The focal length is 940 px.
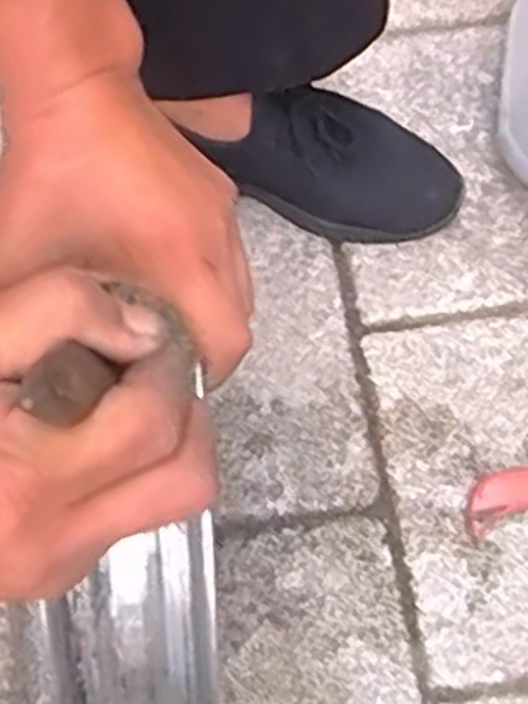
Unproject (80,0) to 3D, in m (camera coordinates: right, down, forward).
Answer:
(-0.071, -0.135, 0.360)

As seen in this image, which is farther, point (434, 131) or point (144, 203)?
point (434, 131)

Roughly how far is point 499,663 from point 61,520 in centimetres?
43.0

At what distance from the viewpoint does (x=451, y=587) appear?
62.0cm

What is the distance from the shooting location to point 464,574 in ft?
2.042

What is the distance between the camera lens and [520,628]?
61.2 cm

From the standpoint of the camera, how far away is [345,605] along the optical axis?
23.99 inches

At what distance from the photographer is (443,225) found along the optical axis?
70.5 cm

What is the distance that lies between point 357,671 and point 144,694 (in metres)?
0.218

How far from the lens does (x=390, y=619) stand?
609mm

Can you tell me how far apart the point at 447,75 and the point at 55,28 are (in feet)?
1.542

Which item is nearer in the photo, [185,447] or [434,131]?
[185,447]

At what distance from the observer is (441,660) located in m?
0.604

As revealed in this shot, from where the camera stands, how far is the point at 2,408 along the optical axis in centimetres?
25.7

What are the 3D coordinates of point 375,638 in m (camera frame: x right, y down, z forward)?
(0.071, 0.184, 0.604)

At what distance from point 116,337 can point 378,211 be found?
0.431 metres

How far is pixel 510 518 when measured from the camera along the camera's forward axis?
25.01 inches

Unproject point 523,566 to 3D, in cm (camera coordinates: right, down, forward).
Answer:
(17.0, 14.1, 62.6)

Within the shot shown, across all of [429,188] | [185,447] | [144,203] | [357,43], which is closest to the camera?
[185,447]

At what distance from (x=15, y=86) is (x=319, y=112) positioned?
296 millimetres

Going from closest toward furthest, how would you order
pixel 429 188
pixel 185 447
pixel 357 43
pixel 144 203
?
pixel 185 447
pixel 144 203
pixel 357 43
pixel 429 188

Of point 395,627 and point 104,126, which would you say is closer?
point 104,126

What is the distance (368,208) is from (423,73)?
0.150 m
